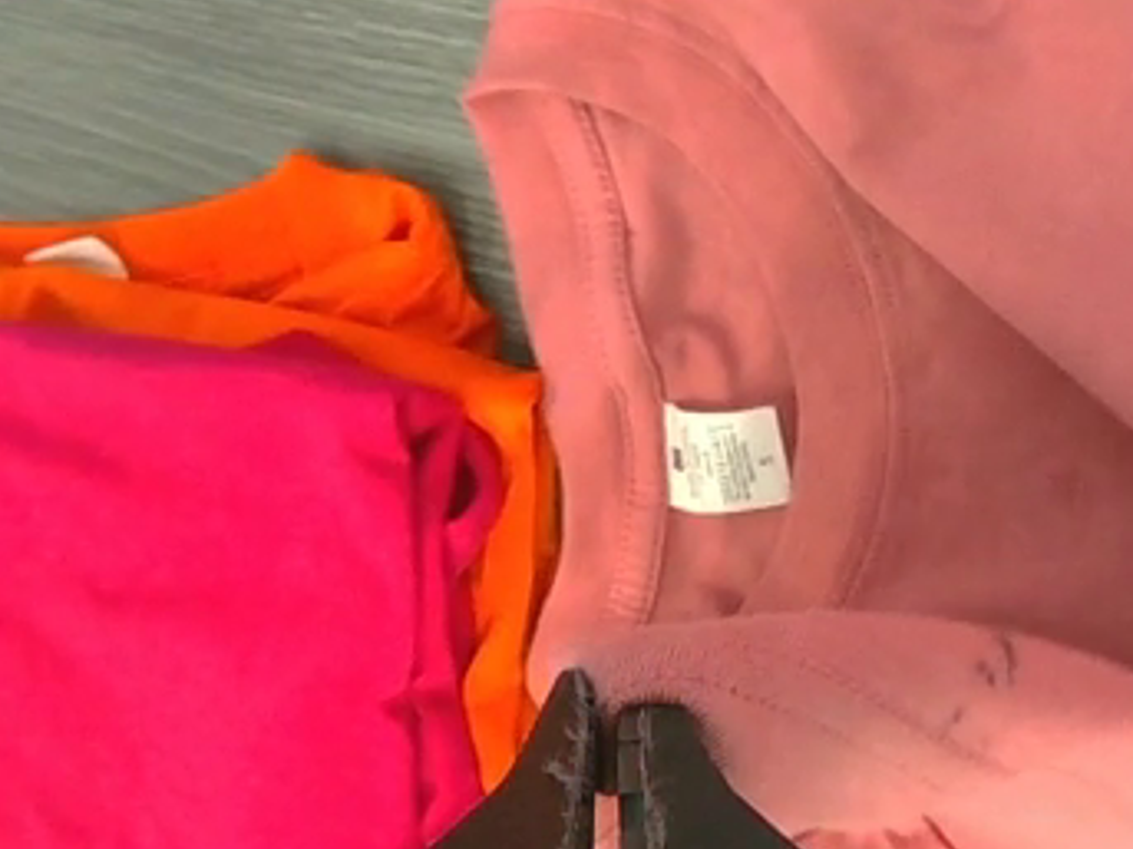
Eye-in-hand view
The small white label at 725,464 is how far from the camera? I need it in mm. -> 303
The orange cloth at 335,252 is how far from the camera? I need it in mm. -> 322
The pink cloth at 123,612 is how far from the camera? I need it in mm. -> 337
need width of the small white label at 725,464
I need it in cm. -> 3.0
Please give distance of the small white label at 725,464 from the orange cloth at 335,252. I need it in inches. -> 4.4
